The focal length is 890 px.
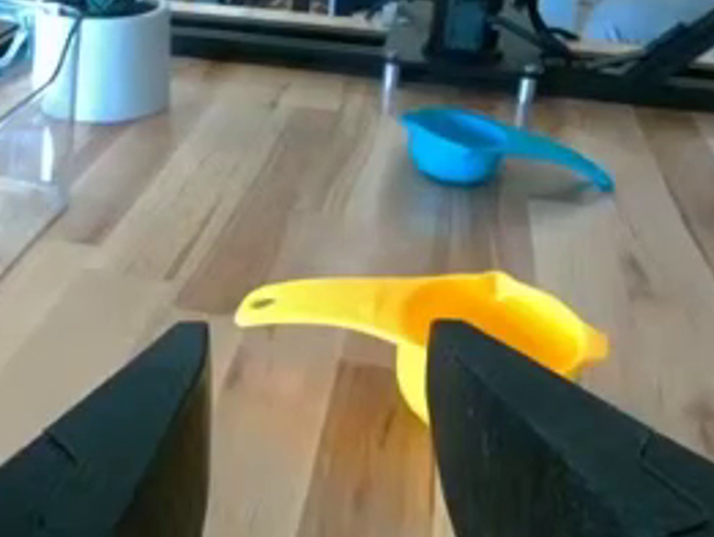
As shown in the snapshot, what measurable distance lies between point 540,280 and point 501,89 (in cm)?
29.6

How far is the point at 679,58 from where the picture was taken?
2.322 ft

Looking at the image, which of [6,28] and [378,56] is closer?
[6,28]

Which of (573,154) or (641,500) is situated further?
(573,154)

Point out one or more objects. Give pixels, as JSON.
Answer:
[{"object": "yellow cup", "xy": [452, 305]}]

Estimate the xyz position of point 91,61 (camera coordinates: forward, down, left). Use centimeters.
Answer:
(57.8, -14.0, 18.0)

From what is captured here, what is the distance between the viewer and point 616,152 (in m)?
0.634

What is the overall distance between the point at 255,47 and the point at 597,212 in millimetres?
343

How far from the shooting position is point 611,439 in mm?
78

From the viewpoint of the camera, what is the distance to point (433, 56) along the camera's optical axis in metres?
0.722

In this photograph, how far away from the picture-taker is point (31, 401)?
34.3cm

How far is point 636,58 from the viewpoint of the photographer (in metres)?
0.723

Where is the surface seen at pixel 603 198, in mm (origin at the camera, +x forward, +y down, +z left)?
(562, -44, -148)

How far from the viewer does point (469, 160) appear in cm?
54.2

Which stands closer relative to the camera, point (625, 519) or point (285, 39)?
point (625, 519)

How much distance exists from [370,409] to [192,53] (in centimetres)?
48.3

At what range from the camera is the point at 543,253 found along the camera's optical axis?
0.493 metres

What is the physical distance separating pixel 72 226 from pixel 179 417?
41.6cm
